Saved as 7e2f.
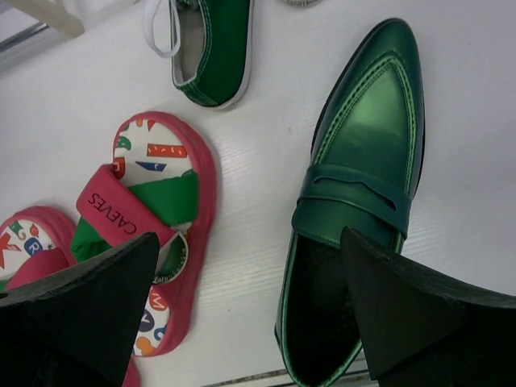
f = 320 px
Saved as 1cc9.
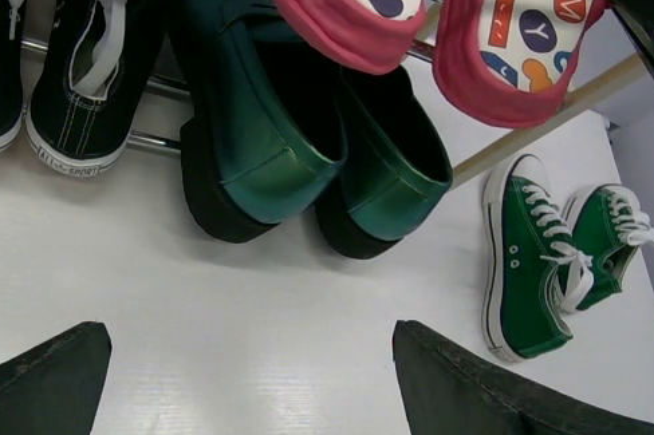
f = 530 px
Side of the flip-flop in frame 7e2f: left.
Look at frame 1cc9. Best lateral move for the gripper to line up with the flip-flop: right.
